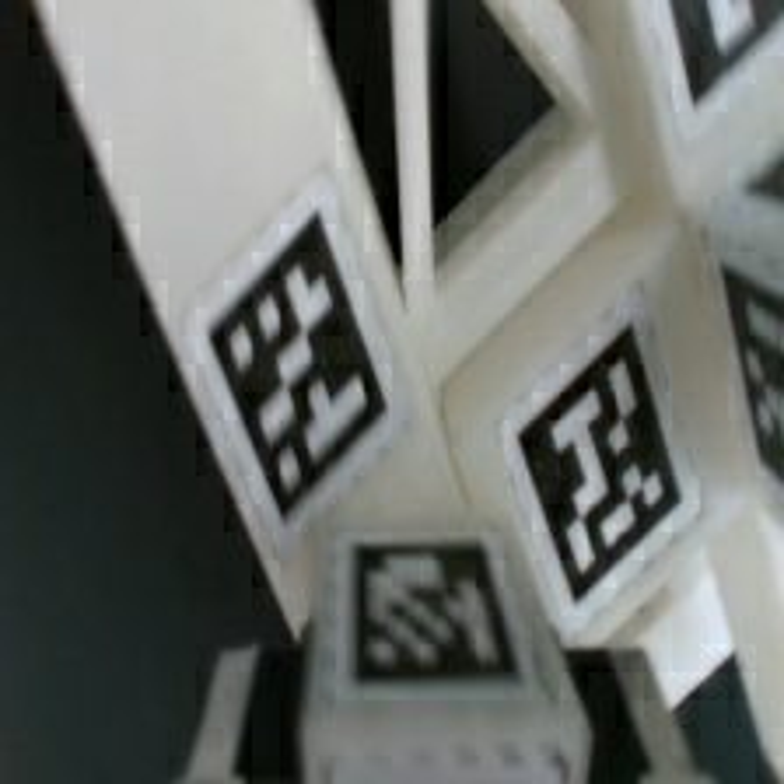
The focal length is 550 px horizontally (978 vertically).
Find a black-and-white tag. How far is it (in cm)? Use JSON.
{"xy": [292, 351], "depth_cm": 8.5}
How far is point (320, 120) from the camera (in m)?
0.08
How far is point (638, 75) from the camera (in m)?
0.08
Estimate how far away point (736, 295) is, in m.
0.08
